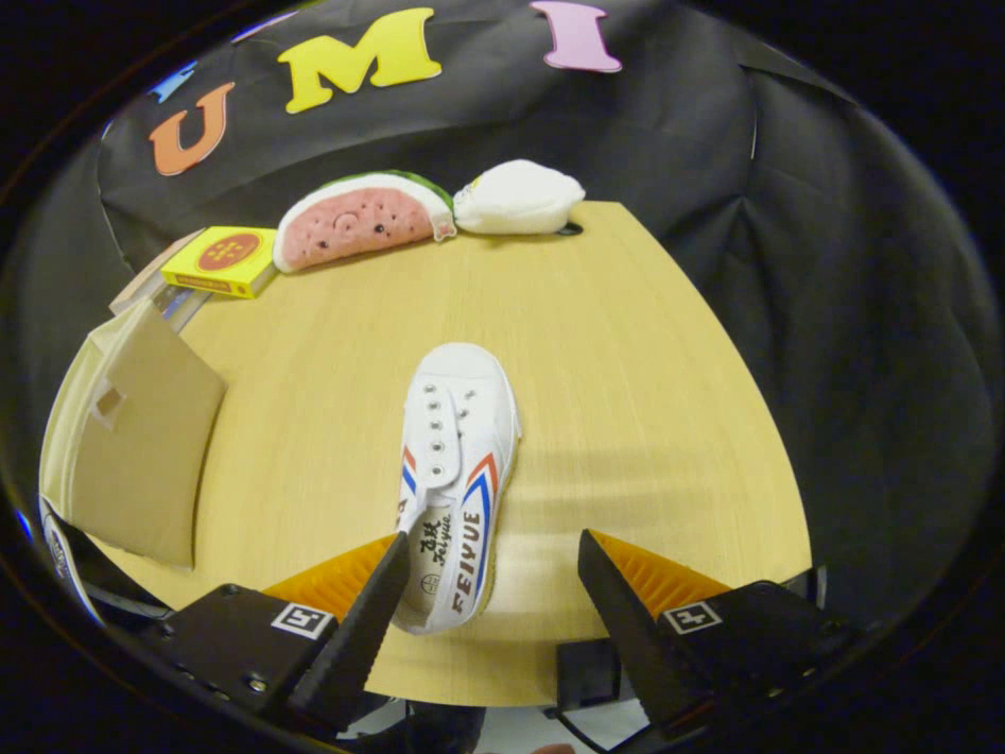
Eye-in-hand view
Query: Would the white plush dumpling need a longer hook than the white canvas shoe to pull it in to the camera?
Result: yes
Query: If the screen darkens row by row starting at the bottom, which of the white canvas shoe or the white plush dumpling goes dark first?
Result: the white canvas shoe
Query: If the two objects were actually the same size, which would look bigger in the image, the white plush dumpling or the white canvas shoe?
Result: the white canvas shoe
